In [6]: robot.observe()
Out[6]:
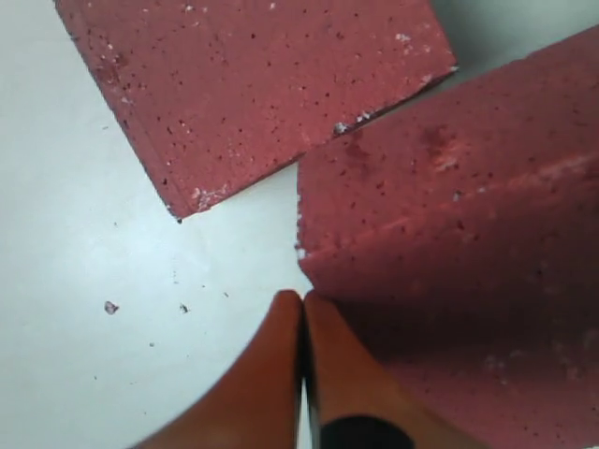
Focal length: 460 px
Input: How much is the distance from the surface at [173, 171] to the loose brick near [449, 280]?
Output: 12.0 centimetres.
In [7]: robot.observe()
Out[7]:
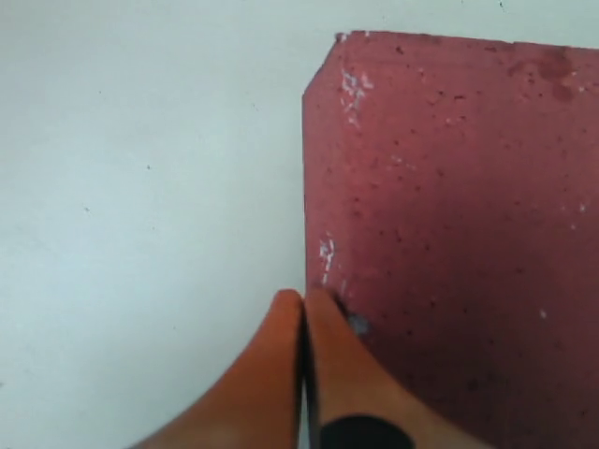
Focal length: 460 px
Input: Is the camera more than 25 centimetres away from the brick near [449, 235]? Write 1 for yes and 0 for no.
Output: 0
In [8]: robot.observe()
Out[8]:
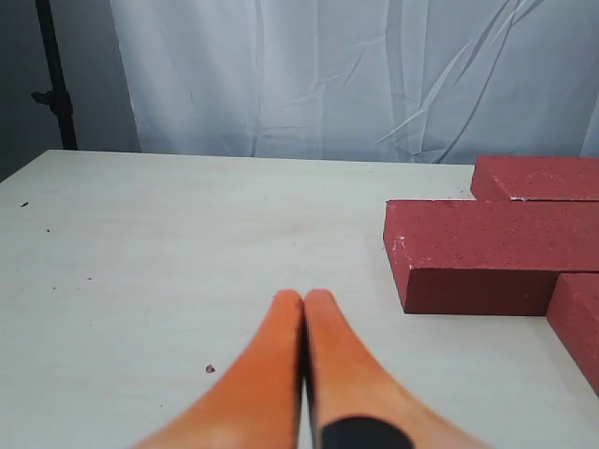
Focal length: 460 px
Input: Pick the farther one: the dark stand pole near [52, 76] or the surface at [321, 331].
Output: The dark stand pole near [52, 76].
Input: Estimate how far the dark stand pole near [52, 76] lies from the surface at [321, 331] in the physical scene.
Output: 81.4 centimetres.
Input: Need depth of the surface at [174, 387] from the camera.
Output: 33.6 centimetres.
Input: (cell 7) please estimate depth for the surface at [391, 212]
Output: 11.3 centimetres.
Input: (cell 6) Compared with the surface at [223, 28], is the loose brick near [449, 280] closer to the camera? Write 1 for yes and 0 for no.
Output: 1
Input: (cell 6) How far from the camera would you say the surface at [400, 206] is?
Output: 10.0 centimetres.
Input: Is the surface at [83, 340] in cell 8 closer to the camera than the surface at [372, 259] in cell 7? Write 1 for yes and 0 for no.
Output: 0
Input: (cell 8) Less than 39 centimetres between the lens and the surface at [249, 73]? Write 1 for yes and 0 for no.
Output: 0
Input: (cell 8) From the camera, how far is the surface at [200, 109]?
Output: 76.3 centimetres.
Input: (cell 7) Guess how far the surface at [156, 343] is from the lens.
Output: 15.6 centimetres.
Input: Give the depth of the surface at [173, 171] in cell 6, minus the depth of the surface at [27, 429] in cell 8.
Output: -12.2 centimetres.
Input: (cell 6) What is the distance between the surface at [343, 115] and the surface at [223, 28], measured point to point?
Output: 5.3 centimetres.
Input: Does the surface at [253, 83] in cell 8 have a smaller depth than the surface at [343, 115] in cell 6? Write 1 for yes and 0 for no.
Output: 0
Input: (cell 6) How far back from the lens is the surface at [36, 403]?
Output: 25.9 centimetres.
